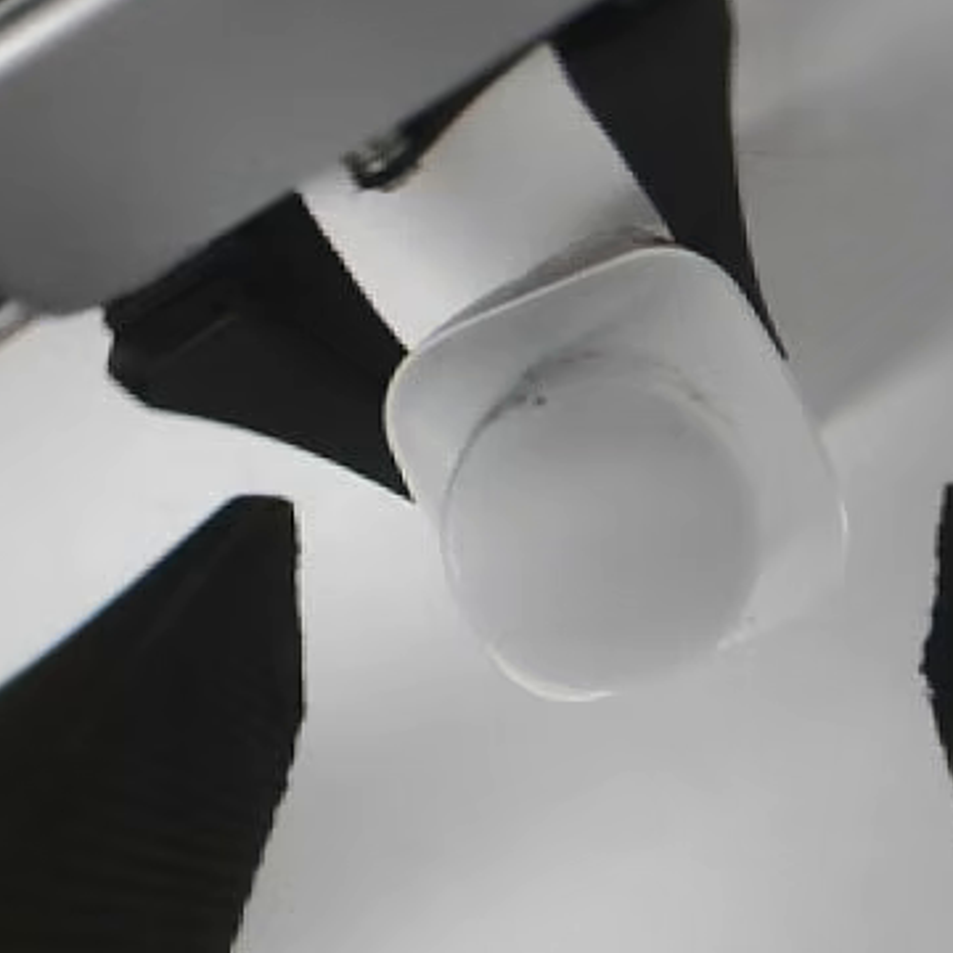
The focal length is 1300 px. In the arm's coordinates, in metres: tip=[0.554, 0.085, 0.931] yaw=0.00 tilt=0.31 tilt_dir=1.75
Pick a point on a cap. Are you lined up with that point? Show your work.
Cap: pixel (594, 536)
Going straight down, the gripper lands at: (637, 487)
Gap right in the picture ≈ -0.005 m
Gap up in the picture ≈ -0.006 m
Picture right, in the arm's axes = (cos(yaw), sin(yaw)) = (cos(0.00), sin(0.00)) = (1.000, 0.000)
Picture up, in the arm's axes = (-sin(yaw), cos(yaw)) = (0.000, 1.000)
Move = gap right × picture right + gap up × picture up = -0.005 × (1.000, 0.000) + (-0.006) × (0.000, 1.000) = (-0.005, -0.006) m
New position = tip + move = (0.554, 0.085) + (-0.005, -0.006) = (0.549, 0.079) m
Distance to move = √((-0.005)² + (-0.006)²) = 0.008 m
Lined up (within 0.02 m)? 0.008 < 0.02, so yes
